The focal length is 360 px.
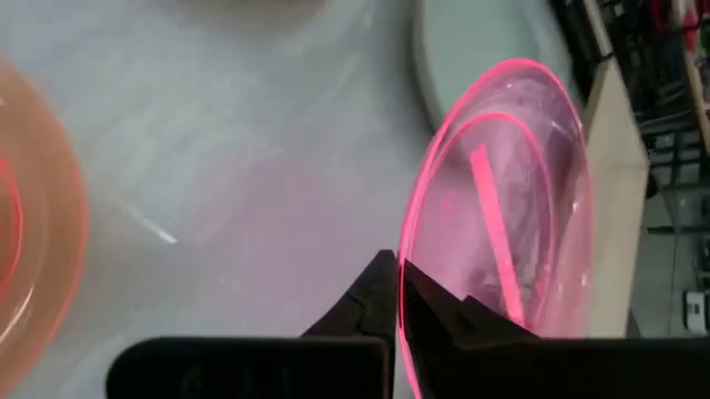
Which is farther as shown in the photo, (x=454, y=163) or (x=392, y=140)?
(x=392, y=140)

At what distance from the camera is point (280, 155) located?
0.189 meters

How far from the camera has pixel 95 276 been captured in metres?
0.135

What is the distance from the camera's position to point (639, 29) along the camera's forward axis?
2.110m

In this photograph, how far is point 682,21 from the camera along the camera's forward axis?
6.611ft

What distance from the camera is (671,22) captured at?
2.041m

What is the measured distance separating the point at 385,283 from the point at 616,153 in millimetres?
460

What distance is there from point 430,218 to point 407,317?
0.164 ft

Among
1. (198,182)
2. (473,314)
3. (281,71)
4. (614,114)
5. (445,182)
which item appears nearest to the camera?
(473,314)

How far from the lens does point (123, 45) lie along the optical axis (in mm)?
146

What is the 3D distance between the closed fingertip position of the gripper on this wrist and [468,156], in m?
0.059

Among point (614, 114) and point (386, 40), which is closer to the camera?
point (386, 40)

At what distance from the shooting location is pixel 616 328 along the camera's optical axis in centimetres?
37.4

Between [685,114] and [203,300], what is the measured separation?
3617 millimetres

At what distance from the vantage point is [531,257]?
17.3 cm

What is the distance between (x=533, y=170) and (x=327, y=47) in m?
0.135

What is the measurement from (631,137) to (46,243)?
1.949 ft

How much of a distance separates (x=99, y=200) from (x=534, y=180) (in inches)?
7.34

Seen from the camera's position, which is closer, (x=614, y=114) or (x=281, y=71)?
(x=281, y=71)

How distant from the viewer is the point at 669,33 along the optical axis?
2091mm

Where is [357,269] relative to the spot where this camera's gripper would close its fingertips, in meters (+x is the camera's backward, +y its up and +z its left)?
(-0.108, -0.023, 0.009)

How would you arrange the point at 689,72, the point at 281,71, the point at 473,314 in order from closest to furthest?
the point at 473,314
the point at 281,71
the point at 689,72

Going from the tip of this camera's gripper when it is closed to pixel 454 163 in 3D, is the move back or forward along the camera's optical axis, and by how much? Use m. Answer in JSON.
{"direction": "forward", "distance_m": 0.028}

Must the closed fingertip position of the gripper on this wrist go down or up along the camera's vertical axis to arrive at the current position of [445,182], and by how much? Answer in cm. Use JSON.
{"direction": "up", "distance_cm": 2.6}

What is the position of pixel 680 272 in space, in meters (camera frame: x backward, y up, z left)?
(-4.003, -0.792, -3.643)

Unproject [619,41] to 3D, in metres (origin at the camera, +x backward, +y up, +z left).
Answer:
(-2.155, 0.968, -1.594)

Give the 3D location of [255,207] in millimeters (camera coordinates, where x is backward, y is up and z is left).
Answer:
(-178, -3, 49)
